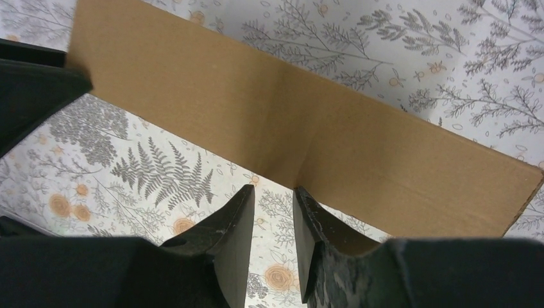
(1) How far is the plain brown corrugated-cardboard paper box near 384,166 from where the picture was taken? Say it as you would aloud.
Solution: Fourteen centimetres.
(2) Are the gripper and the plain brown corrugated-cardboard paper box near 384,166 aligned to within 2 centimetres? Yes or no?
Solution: No.
